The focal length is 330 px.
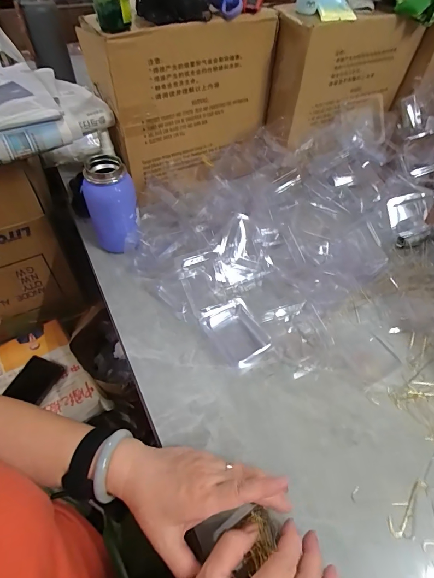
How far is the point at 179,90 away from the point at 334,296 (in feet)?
1.324

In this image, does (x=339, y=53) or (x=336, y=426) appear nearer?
(x=336, y=426)

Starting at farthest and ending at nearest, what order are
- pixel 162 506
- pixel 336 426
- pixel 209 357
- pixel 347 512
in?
1. pixel 209 357
2. pixel 336 426
3. pixel 347 512
4. pixel 162 506

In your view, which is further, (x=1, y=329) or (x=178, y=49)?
(x=1, y=329)

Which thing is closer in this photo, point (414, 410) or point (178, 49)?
point (414, 410)

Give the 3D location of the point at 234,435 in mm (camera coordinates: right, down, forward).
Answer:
(20, 169, 379)

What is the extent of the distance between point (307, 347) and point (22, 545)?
14.43 inches

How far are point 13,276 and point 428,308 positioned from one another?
77.7 cm

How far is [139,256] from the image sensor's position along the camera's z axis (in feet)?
1.799

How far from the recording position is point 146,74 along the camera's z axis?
47.2 cm

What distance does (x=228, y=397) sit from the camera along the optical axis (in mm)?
407

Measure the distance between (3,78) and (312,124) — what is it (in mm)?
563

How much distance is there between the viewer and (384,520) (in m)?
0.336

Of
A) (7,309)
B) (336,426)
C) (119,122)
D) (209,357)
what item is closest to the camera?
(336,426)

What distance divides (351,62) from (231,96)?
0.215 m

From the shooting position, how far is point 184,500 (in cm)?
29.7

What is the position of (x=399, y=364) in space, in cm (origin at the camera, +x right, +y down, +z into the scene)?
(25.0, 10.4, 44.9)

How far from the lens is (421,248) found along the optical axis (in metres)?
0.588

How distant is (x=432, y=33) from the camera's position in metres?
0.596

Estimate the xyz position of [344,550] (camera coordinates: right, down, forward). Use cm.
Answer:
(12.3, 25.4, 31.8)

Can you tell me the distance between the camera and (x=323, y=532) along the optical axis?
327 millimetres

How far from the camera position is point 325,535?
325mm

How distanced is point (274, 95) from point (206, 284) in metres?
0.366
